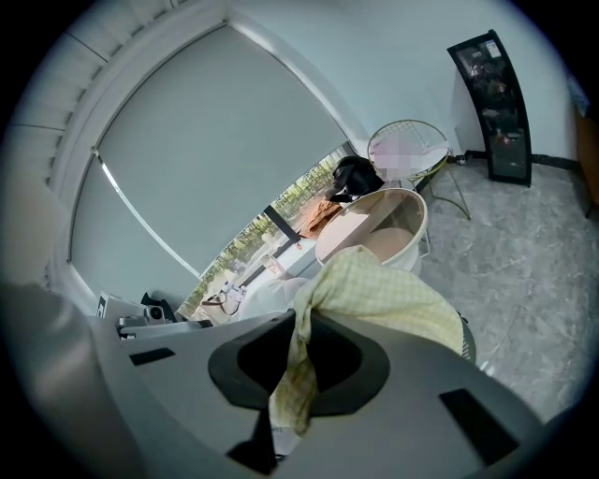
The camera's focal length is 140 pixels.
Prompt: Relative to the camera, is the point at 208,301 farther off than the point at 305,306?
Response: Yes.

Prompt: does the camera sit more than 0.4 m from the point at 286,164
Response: Yes.

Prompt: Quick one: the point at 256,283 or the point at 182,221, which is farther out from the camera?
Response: The point at 256,283, by depth.

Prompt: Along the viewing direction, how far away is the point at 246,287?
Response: Maybe 1.253 m.

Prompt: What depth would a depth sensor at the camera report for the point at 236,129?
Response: Its depth is about 0.782 m.

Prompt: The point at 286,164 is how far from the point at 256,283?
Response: approx 1.013 m

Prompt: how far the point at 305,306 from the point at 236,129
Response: approx 1.179 m

